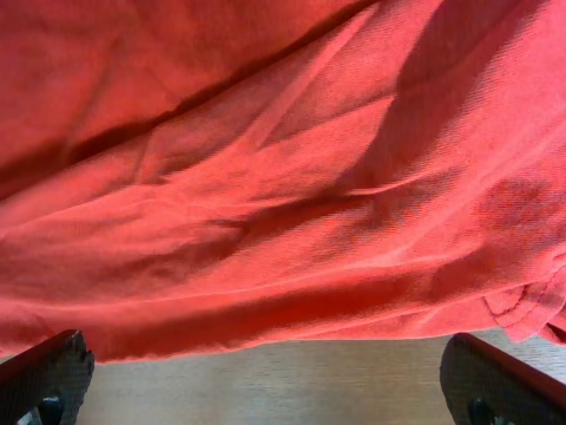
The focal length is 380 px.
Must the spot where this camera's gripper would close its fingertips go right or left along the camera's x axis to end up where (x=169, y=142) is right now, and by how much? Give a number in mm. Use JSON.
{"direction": "left", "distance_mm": 46}

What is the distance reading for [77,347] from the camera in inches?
3.47

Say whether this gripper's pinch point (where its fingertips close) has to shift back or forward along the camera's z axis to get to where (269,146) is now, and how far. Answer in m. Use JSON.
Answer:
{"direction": "forward", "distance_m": 0.067}

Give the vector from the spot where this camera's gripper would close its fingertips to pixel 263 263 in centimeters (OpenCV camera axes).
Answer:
(-0.5, -1.0, 8.8)

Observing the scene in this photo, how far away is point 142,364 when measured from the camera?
281 millimetres

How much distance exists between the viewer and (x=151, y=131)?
0.557 ft

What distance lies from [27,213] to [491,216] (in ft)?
0.737

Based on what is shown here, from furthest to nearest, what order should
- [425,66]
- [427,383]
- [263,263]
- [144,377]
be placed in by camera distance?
1. [144,377]
2. [427,383]
3. [263,263]
4. [425,66]

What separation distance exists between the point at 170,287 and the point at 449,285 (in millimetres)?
137

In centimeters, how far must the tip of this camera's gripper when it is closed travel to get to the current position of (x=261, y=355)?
16.0

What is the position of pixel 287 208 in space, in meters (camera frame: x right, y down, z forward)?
(0.002, -0.002, 0.176)

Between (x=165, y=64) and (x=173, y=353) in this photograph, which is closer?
(x=165, y=64)

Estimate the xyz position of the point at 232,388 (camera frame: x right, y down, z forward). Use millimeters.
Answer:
(-36, 126, 270)

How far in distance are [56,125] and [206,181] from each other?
0.275 feet

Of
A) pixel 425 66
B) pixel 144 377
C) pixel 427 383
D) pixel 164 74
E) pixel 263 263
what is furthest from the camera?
pixel 144 377

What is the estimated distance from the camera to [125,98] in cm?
16.8

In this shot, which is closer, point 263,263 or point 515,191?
point 515,191

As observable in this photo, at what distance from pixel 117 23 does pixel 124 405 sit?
11.88 inches

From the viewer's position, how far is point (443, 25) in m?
0.131

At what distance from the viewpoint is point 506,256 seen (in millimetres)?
159

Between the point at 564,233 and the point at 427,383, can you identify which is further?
the point at 427,383

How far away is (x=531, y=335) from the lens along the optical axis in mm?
174

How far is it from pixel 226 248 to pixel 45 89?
0.375 ft

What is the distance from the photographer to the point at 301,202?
173mm

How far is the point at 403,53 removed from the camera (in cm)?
13.8

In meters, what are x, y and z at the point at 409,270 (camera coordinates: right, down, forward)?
(0.058, 0.027, 0.179)
